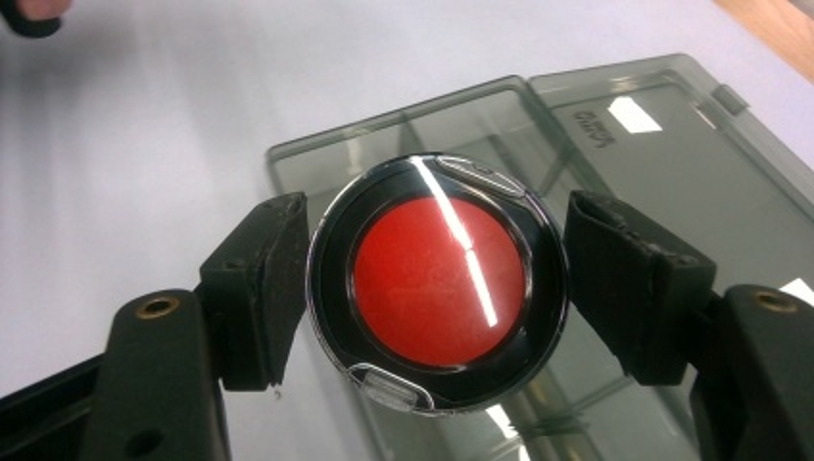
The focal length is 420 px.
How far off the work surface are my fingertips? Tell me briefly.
I'd estimate 3.3 inches.
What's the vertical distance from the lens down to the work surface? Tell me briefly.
It's 7.3 inches up.
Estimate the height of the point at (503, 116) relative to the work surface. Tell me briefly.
It's 0.0 inches up.
